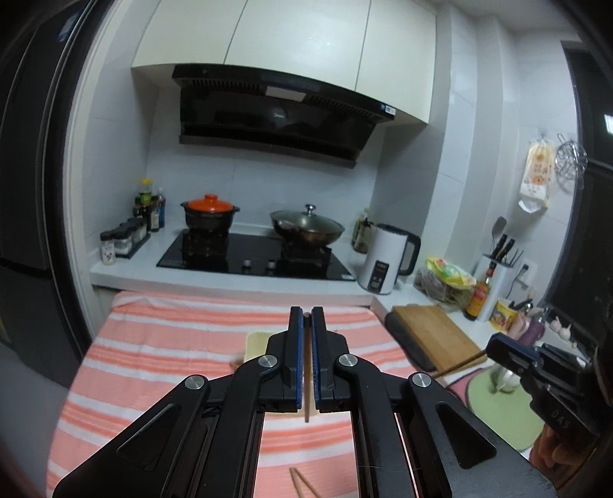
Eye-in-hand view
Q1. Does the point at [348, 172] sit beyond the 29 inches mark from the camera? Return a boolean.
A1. True

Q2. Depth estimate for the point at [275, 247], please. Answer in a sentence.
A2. The depth is 43 inches.

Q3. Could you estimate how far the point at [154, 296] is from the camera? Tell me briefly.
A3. 24 inches or so.

